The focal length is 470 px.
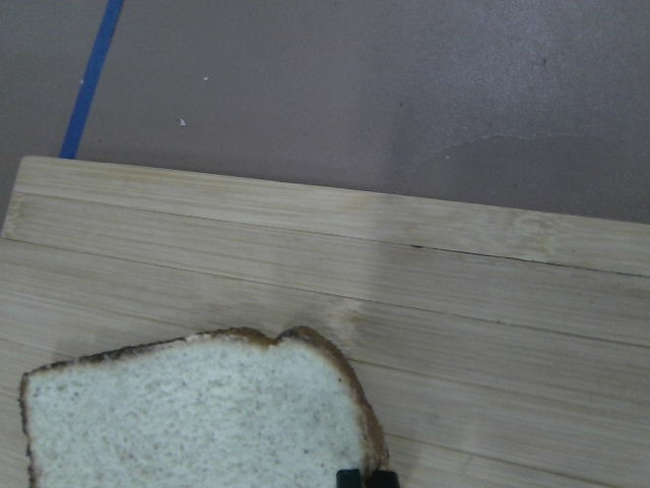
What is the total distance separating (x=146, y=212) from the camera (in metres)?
0.21

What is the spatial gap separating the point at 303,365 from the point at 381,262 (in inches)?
1.94

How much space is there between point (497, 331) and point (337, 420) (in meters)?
0.07

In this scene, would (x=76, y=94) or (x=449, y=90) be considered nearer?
(x=449, y=90)

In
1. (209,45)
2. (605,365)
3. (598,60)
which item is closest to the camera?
(605,365)

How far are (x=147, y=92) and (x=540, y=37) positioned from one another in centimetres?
18.9

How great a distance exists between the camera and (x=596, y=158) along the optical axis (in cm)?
18.5

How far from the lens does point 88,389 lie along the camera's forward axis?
0.599ft

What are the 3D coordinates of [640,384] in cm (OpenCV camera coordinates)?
(10.5, 4.8, 15.6)

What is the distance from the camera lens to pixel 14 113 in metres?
0.26

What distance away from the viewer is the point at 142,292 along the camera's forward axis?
0.675 feet

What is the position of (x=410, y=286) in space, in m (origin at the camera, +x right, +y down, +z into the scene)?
(0.033, 0.017, 0.179)

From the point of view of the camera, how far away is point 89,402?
7.15 inches

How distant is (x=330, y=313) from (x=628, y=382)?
10.5 centimetres

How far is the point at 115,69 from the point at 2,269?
0.12m

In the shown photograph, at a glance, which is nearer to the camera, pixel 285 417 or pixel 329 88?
pixel 285 417

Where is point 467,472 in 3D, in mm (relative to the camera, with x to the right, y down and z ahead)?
(50, 81, 165)

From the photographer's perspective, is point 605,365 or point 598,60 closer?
point 605,365

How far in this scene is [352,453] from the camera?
0.16 m

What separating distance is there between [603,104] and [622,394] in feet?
0.37

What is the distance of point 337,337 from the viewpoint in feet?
0.60

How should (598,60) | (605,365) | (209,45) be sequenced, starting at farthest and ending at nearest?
(209,45) > (598,60) > (605,365)

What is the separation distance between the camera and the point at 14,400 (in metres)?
0.21
